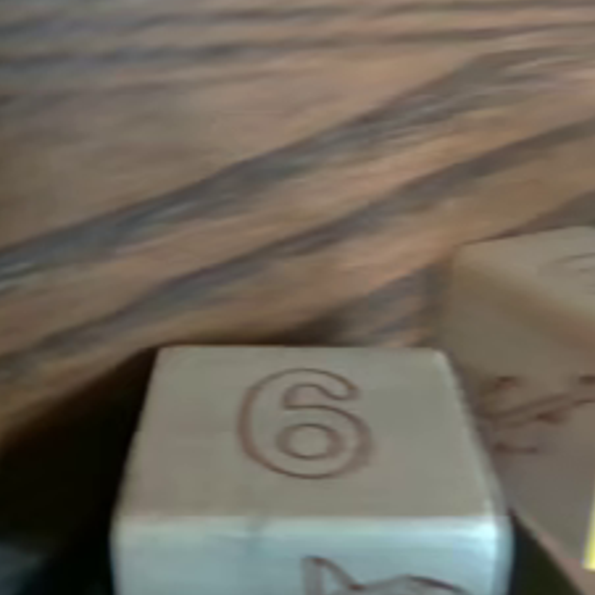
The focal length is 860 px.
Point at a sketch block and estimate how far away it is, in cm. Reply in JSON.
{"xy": [311, 535], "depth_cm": 6.9}
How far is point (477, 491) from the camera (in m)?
0.073
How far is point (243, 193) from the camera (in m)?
0.092
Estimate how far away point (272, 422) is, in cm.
8.1
